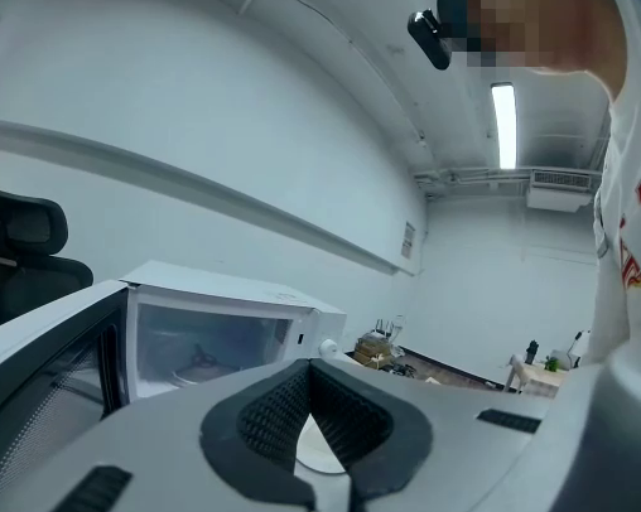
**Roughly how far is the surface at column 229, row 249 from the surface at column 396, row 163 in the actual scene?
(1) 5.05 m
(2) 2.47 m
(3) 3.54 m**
(2) 2.47 m

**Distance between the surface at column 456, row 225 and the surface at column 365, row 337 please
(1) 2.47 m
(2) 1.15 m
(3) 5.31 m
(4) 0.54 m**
(1) 2.47 m

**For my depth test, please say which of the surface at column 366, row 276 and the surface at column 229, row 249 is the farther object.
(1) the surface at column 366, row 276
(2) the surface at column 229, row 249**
(1) the surface at column 366, row 276

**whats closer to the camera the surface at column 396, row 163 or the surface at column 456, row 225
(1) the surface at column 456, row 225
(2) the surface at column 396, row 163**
(2) the surface at column 396, row 163

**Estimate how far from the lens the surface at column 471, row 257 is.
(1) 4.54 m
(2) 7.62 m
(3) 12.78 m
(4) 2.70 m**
(4) 2.70 m

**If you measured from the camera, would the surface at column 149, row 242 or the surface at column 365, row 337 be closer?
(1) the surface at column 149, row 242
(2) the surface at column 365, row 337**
(1) the surface at column 149, row 242

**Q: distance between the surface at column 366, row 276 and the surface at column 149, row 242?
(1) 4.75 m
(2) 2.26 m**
(2) 2.26 m

